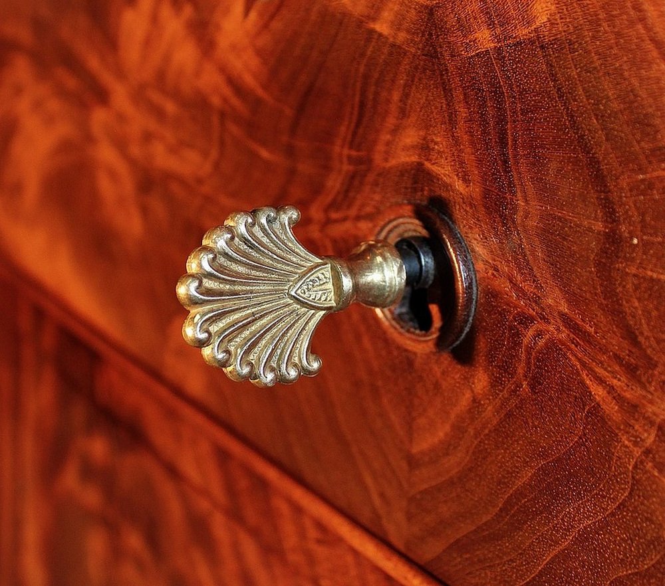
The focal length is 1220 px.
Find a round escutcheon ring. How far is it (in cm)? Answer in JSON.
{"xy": [445, 284], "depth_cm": 22.5}
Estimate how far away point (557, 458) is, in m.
0.211
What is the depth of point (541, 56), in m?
0.197
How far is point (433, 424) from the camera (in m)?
0.234
